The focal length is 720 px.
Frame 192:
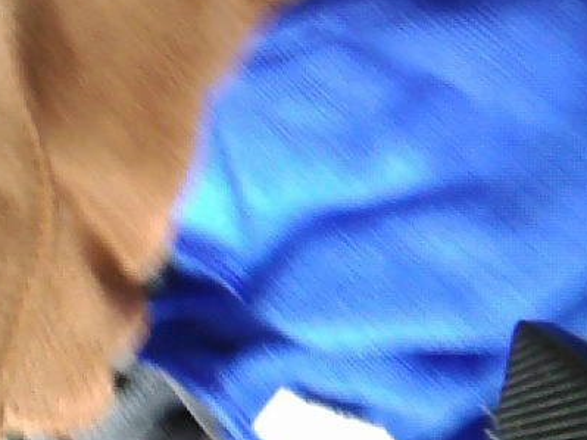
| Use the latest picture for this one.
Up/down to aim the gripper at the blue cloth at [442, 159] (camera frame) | up |
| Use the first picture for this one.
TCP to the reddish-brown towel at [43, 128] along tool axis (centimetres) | 3.8 |
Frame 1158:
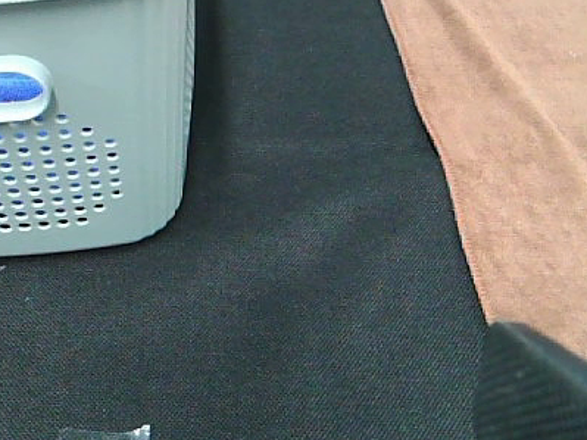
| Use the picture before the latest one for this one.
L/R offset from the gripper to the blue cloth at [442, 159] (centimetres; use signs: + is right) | +5.5 |
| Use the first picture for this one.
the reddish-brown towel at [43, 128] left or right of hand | left |
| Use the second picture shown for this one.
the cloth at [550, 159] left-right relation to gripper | right |
